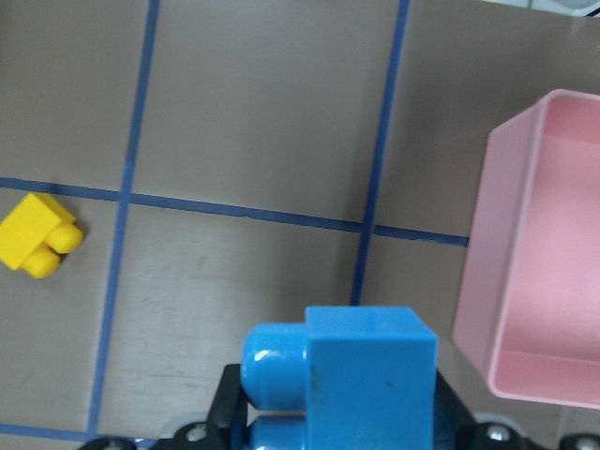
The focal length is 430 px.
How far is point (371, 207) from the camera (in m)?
0.435
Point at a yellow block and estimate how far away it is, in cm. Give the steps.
Pixel: (38, 227)
Edges: (8, 266), (63, 208)
Size in the image = sqrt((63 - 8)^2 + (266 - 208)^2) = 80 px
True size: about 7.0 cm
Depth = focal length * true size / size in the image = 430 * 7.0 / 80 = 37.6 cm
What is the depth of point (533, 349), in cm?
44.5
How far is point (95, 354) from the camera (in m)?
0.429
